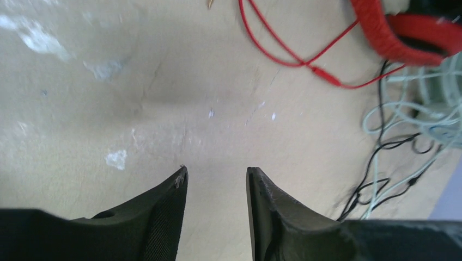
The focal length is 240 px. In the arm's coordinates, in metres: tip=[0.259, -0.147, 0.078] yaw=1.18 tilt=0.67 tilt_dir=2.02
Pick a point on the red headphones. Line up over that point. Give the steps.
Red headphones: pixel (414, 38)
Where the gripper would land: (187, 136)
Error right in the picture ≈ 0.205 m
Error up in the picture ≈ 0.085 m
Picture right, in the arm's axes = (cos(yaw), sin(yaw)) = (cos(1.18), sin(1.18)) = (0.381, 0.925)
Picture up, in the arm's axes = (-sin(yaw), cos(yaw)) = (-0.925, 0.381)
Move = error right × picture right + error up × picture up = 0.205 × (0.381, 0.925) + 0.085 × (-0.925, 0.381) = (-0.001, 0.222) m
Target = tip + move = (0.259, -0.147) + (-0.001, 0.222) = (0.258, 0.075) m
Length of the move = √((-0.001)² + 0.222²) = 0.222 m
Lined up already (within 0.02 m)? 0.222 ≥ 0.02, so no
